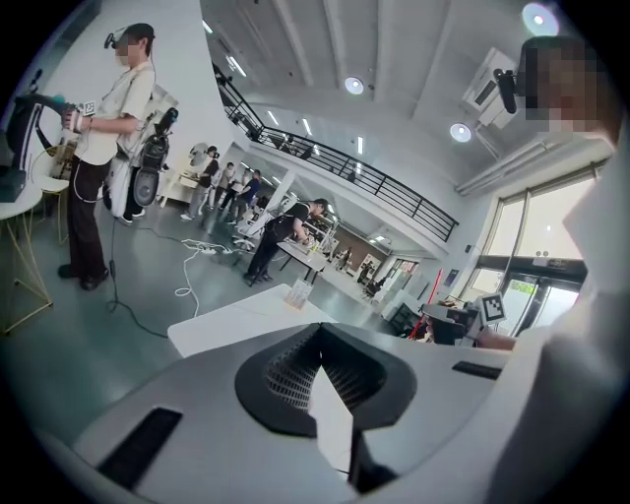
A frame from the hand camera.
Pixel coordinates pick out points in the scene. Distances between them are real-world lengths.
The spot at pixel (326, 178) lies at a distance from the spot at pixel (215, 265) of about 3.72 m.
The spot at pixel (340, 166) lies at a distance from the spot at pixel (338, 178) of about 0.91 m.
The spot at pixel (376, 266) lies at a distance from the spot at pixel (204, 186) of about 5.57 m.
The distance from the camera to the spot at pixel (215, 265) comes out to 1.83 m.
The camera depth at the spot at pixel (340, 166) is 4.54 m.
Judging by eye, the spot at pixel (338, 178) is 4.01 m from the camera.
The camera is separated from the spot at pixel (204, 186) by 2.39 m.
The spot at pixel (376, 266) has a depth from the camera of 5.24 m.
